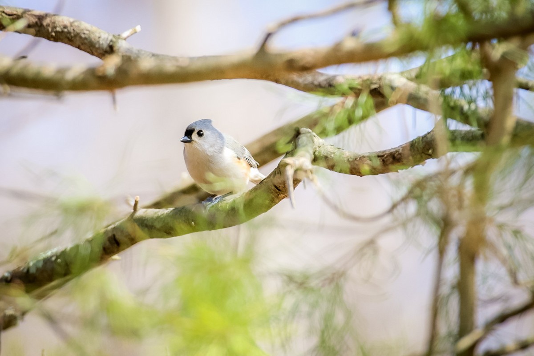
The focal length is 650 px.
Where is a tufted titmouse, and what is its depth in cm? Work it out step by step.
Location: (218, 160)
Opposite edges: (185, 131), (256, 184)
Span in pixels = sqrt((256 - 185)**2 + (184 - 131)**2) = 89 px
Real span ~ 9.5 cm
Depth = focal length * real span / span in pixels = 650 * 9.5 / 89 = 69.4 cm
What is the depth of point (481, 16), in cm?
45.8
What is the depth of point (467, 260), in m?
0.60
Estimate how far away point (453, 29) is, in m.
0.45
